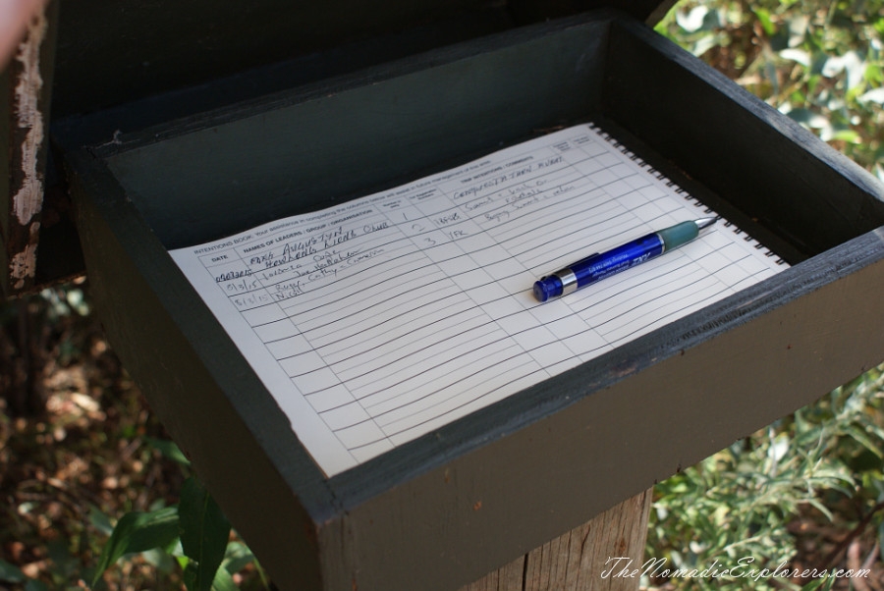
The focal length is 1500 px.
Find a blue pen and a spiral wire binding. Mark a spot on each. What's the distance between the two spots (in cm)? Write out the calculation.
Blue pen: pixel (617, 258), depth: about 84.9 cm
Spiral wire binding: pixel (679, 189), depth: about 93.0 cm
Offset across the image: about 6.6 cm
Depth offset = 93.0 - 84.9 = 8.1 cm
Distance = sqrt(offset across the image^2 + depth offset^2) = sqrt(6.6^2 + 8.1^2) = 10.4 cm
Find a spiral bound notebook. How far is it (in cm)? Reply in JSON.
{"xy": [456, 287], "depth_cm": 84.8}
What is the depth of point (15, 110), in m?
0.722
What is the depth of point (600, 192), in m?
0.924
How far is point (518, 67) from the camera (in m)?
0.956
